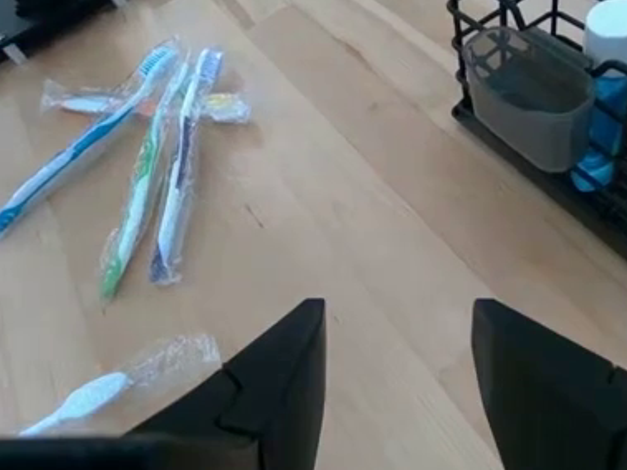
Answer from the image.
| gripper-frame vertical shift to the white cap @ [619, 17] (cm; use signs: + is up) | 6.0 |
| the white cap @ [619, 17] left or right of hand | right |
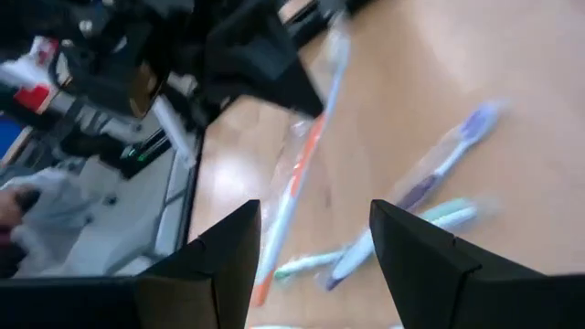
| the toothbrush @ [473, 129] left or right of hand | right |
